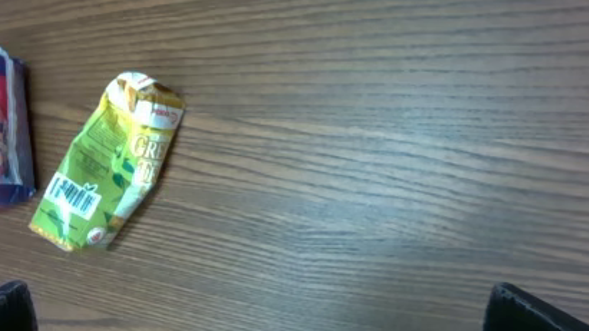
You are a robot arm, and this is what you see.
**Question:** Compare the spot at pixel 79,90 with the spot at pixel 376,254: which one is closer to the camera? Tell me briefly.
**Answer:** It's the spot at pixel 376,254.

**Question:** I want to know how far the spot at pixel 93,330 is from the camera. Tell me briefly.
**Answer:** 35.6 centimetres, roughly.

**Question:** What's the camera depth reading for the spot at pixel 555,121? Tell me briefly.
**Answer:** Roughly 31.1 centimetres.

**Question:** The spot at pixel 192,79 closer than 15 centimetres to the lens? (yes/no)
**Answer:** No

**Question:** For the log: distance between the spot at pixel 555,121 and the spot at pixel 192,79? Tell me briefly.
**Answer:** Roughly 25.8 centimetres in a straight line.

